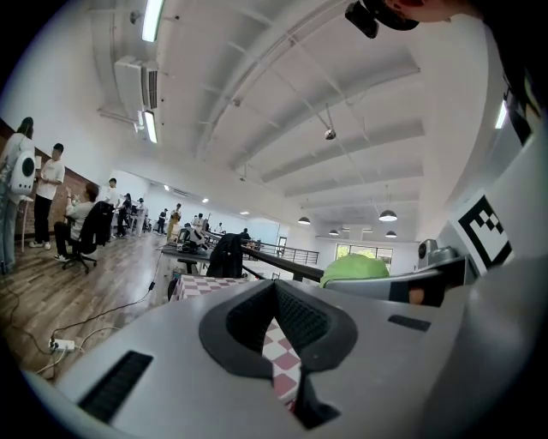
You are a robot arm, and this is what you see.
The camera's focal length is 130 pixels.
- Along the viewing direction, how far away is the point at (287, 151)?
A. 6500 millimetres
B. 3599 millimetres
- B. 3599 millimetres
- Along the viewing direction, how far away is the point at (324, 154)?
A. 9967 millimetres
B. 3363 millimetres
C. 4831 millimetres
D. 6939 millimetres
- B. 3363 millimetres
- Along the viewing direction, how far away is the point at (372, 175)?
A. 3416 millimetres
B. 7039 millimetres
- A. 3416 millimetres
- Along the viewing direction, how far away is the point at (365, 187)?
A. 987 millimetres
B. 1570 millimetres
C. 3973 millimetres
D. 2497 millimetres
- C. 3973 millimetres
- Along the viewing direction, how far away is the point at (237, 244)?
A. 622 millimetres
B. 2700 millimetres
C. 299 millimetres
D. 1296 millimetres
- D. 1296 millimetres
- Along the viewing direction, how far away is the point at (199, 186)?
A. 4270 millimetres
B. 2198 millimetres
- A. 4270 millimetres
